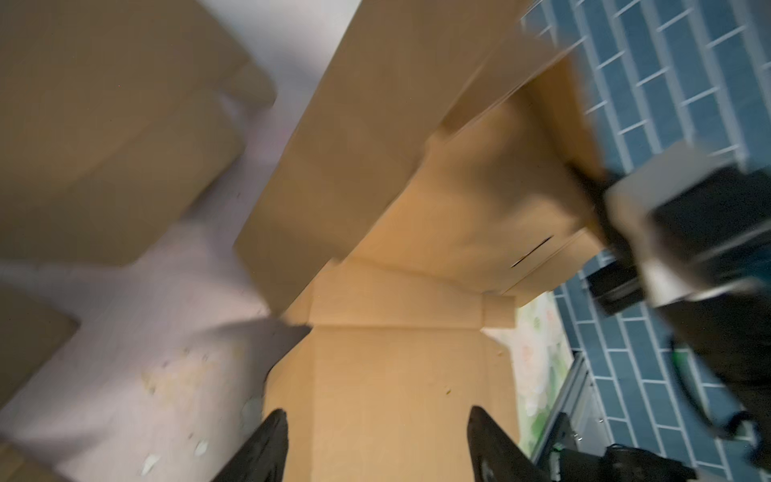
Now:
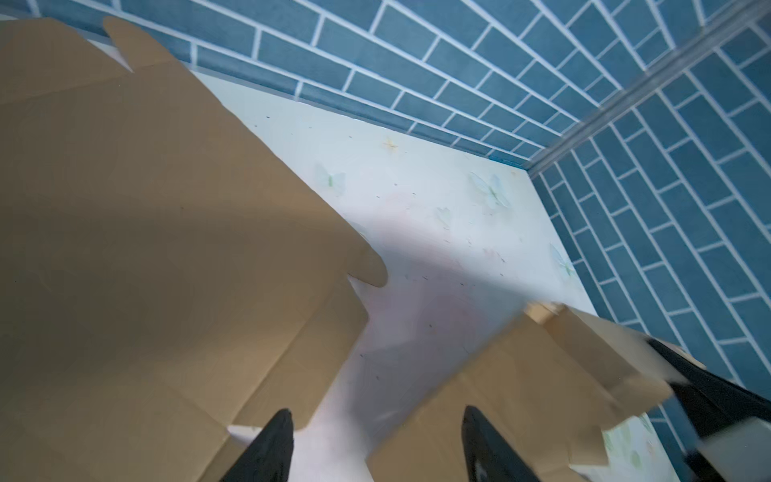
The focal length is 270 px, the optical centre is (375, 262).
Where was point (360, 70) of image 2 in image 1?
out of view
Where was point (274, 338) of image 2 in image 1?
[71, 147]
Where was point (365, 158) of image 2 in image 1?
out of view
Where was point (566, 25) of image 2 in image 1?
out of view
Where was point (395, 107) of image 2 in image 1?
out of view
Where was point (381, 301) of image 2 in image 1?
[273, 137]
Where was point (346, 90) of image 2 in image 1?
out of view
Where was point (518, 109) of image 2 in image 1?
out of view
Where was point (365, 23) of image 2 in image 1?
out of view
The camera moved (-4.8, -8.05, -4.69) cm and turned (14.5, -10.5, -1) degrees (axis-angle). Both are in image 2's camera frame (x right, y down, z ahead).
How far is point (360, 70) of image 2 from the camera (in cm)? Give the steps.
Same point in image 1: out of view, so can't triangulate
Depth ≈ 38.7 cm
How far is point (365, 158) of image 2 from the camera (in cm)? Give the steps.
Same point in image 1: out of view, so can't triangulate
Depth ≈ 38.9 cm
